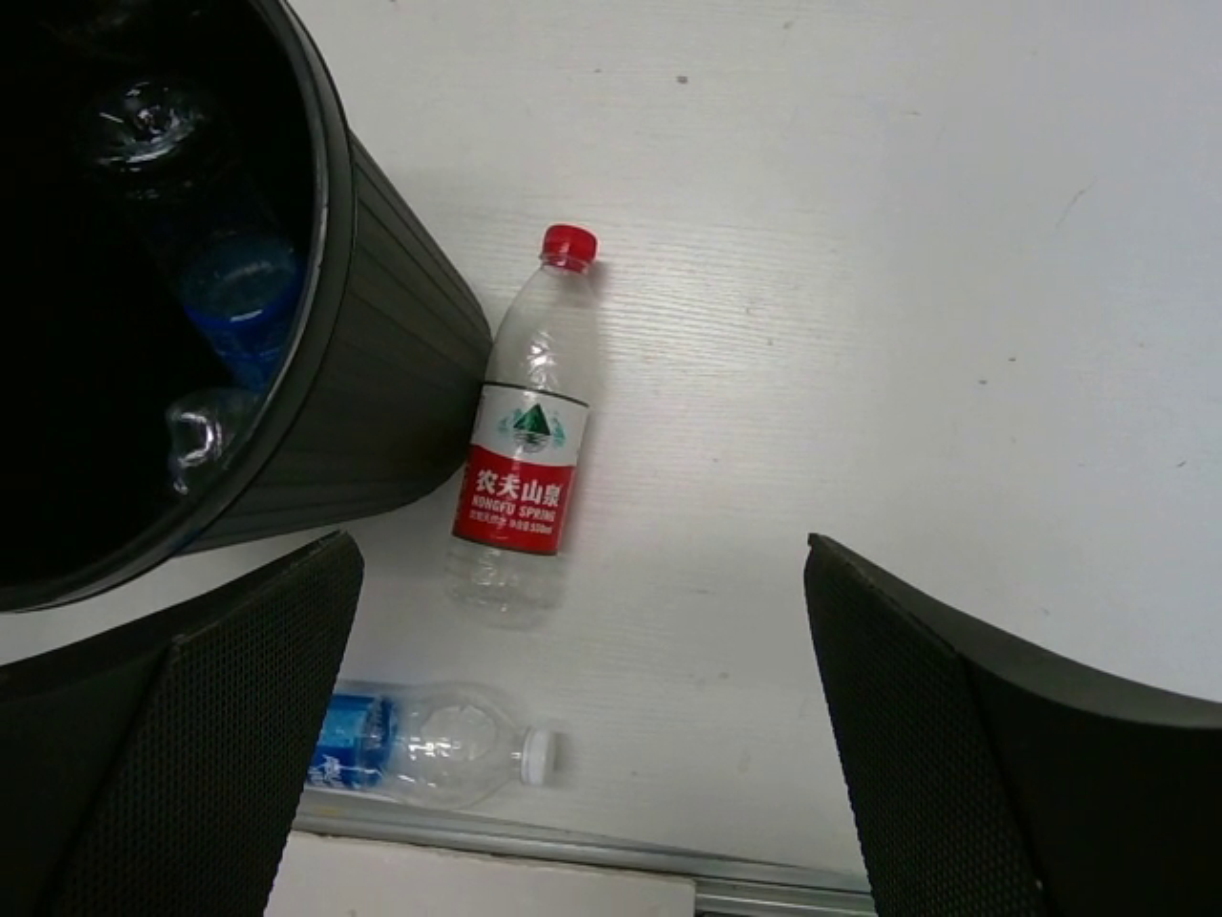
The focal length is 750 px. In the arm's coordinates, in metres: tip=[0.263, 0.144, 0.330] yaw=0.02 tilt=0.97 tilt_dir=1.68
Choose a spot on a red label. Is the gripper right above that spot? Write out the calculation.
Red label: pixel (516, 501)
Where the gripper would land: (671, 536)
Error right in the picture ≈ -0.082 m
Error up in the picture ≈ 0.020 m
Picture right, in the arm's axes = (cos(yaw), sin(yaw)) = (cos(0.02), sin(0.02)) = (1.000, 0.020)
Picture up, in the arm's axes = (-sin(yaw), cos(yaw)) = (-0.020, 1.000)
Move = error right * picture right + error up * picture up = -0.082 * (1.000, 0.020) + 0.020 * (-0.020, 1.000) = (-0.082, 0.018) m
Target = tip + move = (0.263, 0.144) + (-0.082, 0.018) = (0.181, 0.162) m
Length of the move = sqrt((-0.082)^2 + 0.018^2) = 0.084 m
Lined up (within 0.02 m)? 0.084 >= 0.02, so no
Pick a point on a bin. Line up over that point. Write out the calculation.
Bin: pixel (358, 428)
Where the gripper would land: (671, 536)
Error right in the picture ≈ -0.110 m
Error up in the picture ≈ 0.043 m
Picture right, in the arm's axes = (cos(yaw), sin(yaw)) = (cos(0.02), sin(0.02)) = (1.000, 0.020)
Picture up, in the arm's axes = (-sin(yaw), cos(yaw)) = (-0.020, 1.000)
Move = error right * picture right + error up * picture up = -0.110 * (1.000, 0.020) + 0.043 * (-0.020, 1.000) = (-0.111, 0.041) m
Target = tip + move = (0.263, 0.144) + (-0.111, 0.041) = (0.152, 0.185) m
Length of the move = sqrt((-0.111)^2 + 0.041^2) = 0.118 m
Lined up before moving (within 0.02 m)? 0.118 >= 0.02, so no
